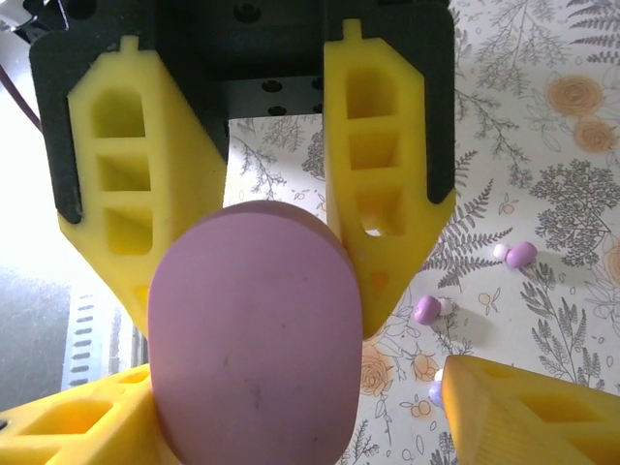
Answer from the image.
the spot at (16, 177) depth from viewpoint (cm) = 44.3
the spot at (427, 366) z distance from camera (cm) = 26.5
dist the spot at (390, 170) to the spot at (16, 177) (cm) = 52.0
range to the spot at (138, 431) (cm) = 6.7
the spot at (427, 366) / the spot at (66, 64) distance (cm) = 26.4
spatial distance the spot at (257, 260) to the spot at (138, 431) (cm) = 3.8
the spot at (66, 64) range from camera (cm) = 7.4
